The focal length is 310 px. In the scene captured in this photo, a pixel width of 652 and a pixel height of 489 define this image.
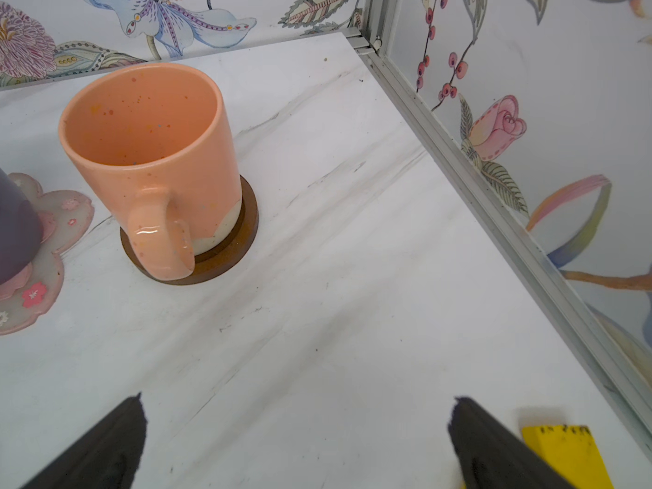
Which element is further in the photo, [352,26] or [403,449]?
[352,26]

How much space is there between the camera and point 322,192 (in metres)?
0.28

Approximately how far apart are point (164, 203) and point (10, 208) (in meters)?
0.15

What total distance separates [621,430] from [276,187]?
27.2 cm

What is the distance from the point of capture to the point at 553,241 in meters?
0.31

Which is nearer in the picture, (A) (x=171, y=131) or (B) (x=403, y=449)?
(B) (x=403, y=449)

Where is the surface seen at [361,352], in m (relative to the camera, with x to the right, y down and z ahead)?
(0.022, 0.066, 0.210)

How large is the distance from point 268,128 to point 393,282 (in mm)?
191

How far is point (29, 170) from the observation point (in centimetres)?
26.7

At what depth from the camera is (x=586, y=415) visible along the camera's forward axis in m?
0.20

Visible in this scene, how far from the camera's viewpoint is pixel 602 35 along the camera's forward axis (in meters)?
0.24

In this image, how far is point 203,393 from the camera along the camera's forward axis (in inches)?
7.41

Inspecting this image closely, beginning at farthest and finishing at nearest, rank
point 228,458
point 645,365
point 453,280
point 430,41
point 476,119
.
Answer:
1. point 430,41
2. point 476,119
3. point 645,365
4. point 453,280
5. point 228,458

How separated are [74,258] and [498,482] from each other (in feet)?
0.93

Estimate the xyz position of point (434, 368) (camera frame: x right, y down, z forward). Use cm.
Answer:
(6.8, 7.4, 20.9)

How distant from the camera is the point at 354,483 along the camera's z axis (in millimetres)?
174

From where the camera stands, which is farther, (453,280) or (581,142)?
(581,142)

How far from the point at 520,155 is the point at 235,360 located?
1.022ft

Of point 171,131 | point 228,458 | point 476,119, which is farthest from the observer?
point 476,119

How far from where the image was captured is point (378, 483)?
175mm

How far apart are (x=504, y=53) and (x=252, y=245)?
11.34 inches

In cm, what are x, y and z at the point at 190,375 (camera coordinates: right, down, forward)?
(-8.7, 7.8, 19.3)

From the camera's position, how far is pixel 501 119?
0.33 meters
